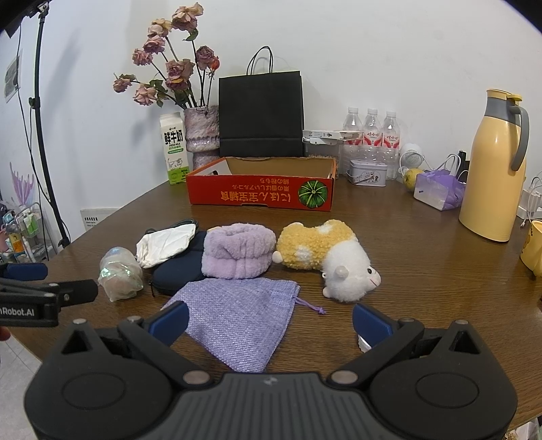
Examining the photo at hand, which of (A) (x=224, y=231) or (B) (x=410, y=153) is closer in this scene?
(A) (x=224, y=231)

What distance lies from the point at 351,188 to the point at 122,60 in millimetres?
1056

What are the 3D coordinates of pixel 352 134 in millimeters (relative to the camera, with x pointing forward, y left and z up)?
(632, -225, 308)

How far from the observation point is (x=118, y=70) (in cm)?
73.3

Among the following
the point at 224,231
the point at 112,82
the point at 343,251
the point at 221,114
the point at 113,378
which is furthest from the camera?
the point at 112,82

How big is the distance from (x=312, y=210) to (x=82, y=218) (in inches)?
53.32

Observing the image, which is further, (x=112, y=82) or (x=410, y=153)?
(x=112, y=82)

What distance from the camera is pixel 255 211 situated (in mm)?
517

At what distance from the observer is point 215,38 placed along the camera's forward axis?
25.24 inches

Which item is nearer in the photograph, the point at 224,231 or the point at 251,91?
the point at 224,231

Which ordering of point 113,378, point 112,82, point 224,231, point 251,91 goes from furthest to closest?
point 112,82 > point 251,91 > point 224,231 > point 113,378

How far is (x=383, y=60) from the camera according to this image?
583 millimetres

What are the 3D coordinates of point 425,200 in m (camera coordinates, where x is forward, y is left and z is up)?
(0.545, -0.388, 0.111)

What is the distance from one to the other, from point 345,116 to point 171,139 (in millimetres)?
557

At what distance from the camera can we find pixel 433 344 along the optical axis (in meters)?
0.074

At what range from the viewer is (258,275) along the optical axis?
0.311 meters

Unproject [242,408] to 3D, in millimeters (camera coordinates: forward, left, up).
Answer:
(45, 6, -35)

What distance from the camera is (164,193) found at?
678mm

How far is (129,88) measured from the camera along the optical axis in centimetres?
77.1

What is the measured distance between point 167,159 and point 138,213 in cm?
25.7

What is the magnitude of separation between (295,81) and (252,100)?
140 mm

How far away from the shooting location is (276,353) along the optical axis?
0.218 m

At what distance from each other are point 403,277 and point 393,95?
2.143 ft
